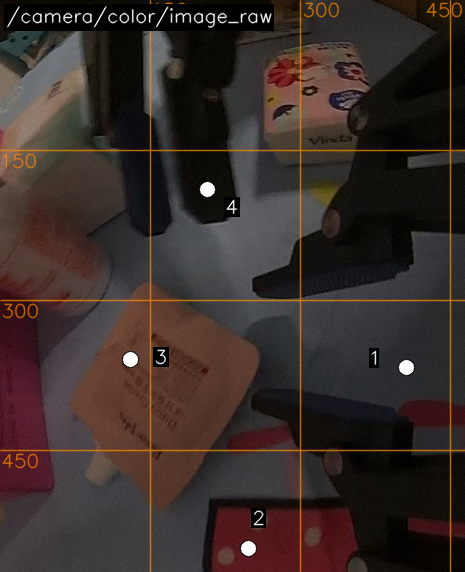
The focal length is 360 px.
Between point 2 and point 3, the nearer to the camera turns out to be point 2.
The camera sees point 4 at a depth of 11 centimeters.
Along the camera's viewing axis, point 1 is 11 centimeters out.
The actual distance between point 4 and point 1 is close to 9 centimeters.
